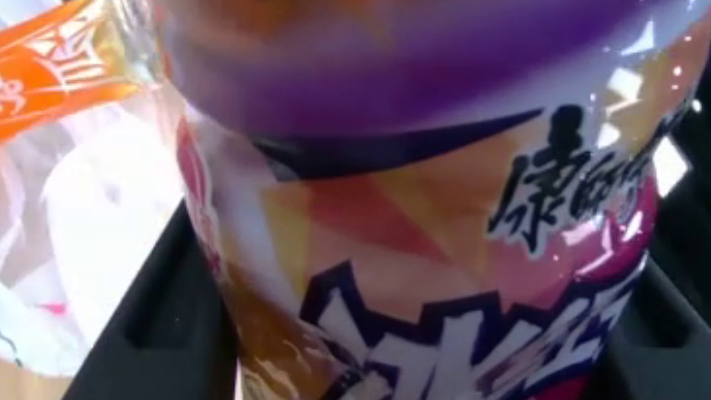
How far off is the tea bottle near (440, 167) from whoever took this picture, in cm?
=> 6.3 cm
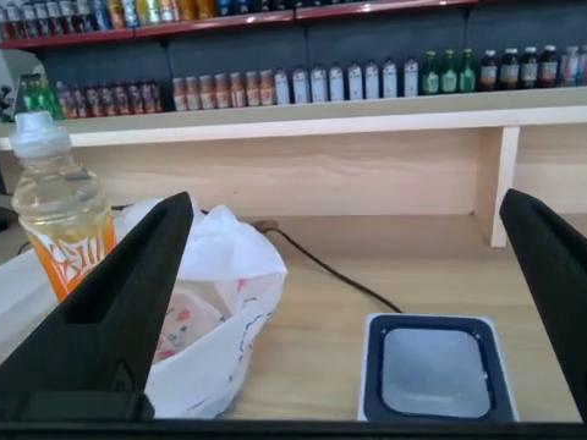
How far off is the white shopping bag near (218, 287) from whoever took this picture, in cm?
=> 40.5 cm
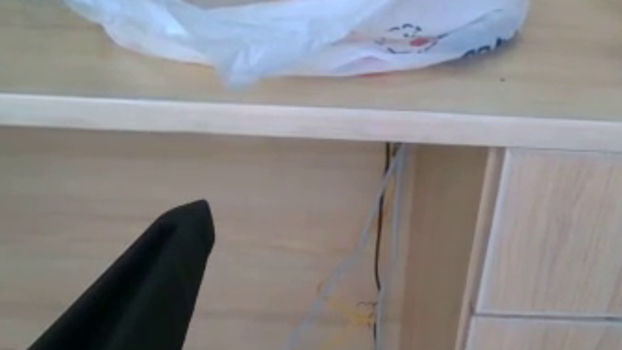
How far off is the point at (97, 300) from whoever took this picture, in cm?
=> 10.0 cm
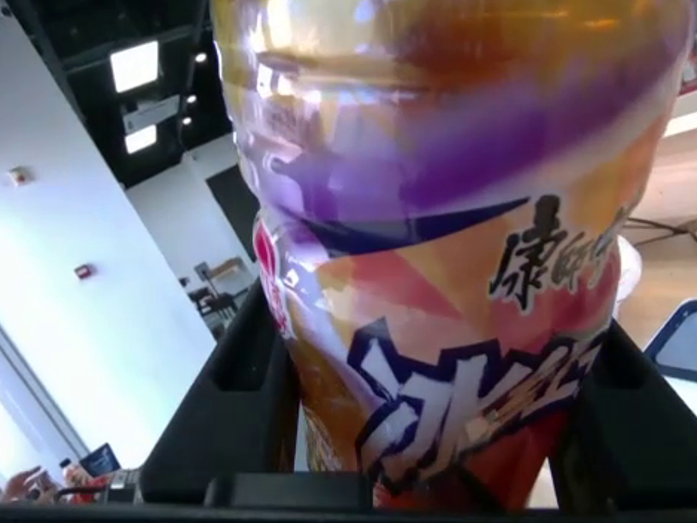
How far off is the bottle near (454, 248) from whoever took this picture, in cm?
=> 6.2 cm
